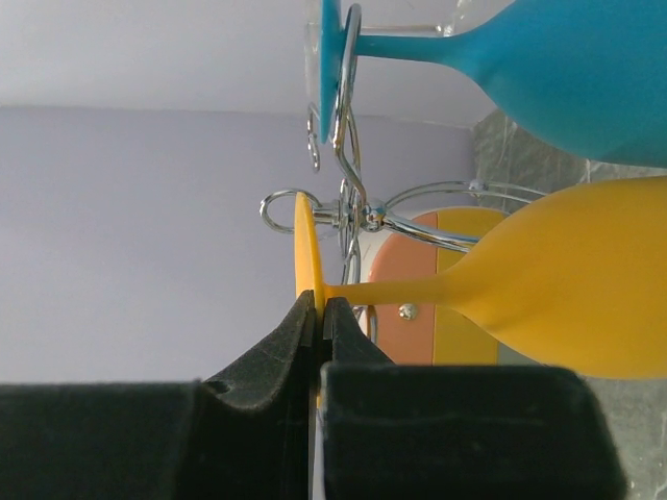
Query: Compare the depth of the spot at pixel (130, 41) and the spot at pixel (588, 201). Which is farther?
Result: spot at pixel (130, 41)
Query: For this photo, is the spot at pixel (664, 351) or the spot at pixel (292, 100) closer to the camera?
Result: spot at pixel (664, 351)
Query: The spot at pixel (451, 453) and the spot at pixel (516, 195): how much farther off is the second one (centimeters)? Digits only.
Result: 62.6
